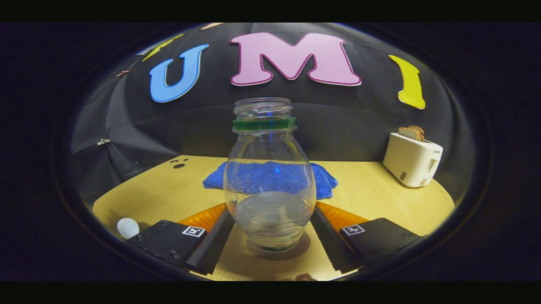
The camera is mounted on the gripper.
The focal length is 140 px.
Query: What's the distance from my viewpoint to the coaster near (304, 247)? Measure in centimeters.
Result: Around 16.9 cm.
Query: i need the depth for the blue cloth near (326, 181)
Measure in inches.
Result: The blue cloth near (326, 181) sits about 12.9 in away.
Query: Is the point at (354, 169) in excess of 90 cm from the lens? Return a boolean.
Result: False
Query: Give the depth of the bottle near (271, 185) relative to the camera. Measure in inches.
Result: Maybe 3.4 in.
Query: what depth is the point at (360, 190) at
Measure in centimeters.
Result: The camera is 28.5 cm from the point at (360, 190).
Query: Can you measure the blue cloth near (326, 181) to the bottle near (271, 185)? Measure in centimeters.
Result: roughly 28.6 cm
